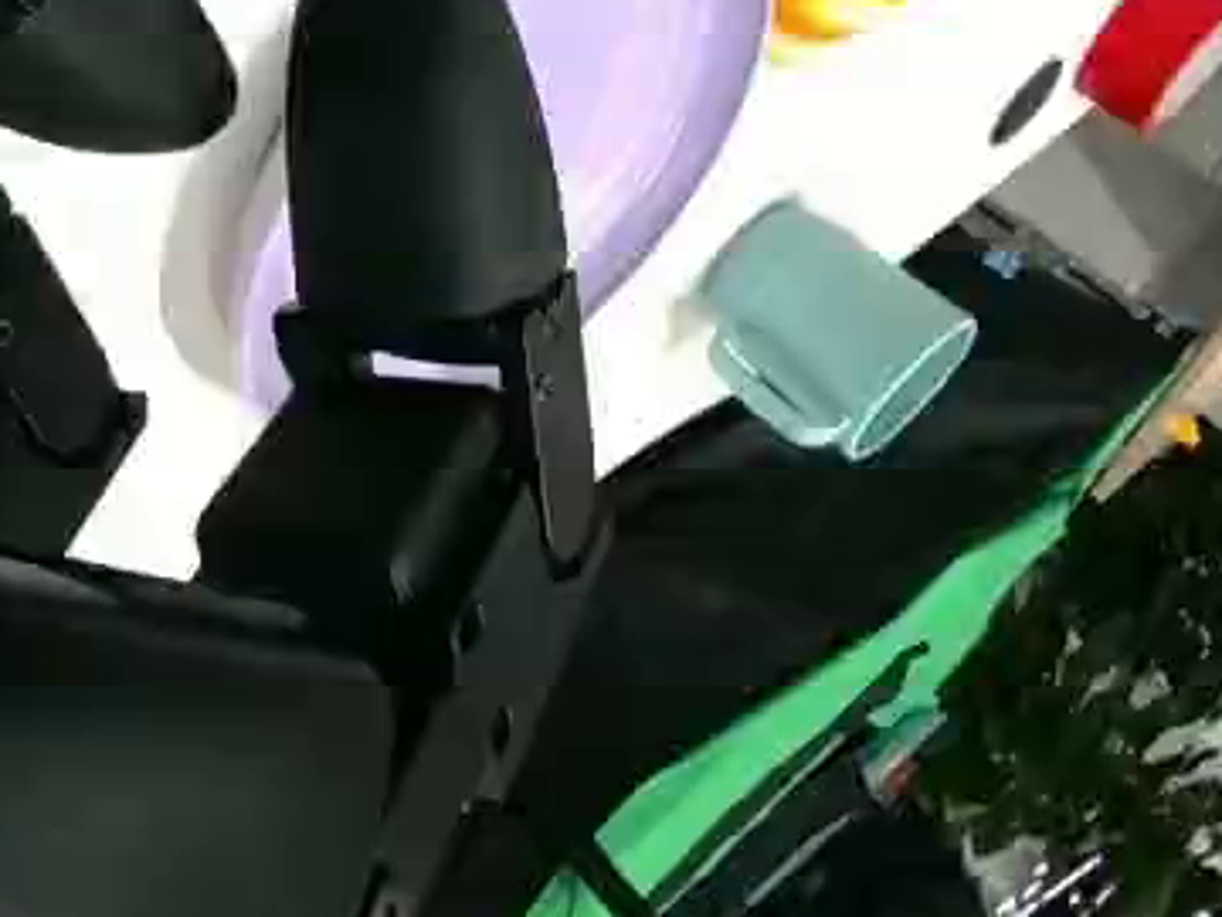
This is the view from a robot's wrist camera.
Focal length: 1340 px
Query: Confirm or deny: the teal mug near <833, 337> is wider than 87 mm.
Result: yes
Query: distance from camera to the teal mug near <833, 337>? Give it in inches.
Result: I'd say 21.6 in.
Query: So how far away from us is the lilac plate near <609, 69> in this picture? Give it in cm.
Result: Estimated at 39.5 cm.
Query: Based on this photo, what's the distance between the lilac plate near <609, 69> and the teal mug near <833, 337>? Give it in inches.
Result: They're about 8.1 in apart.
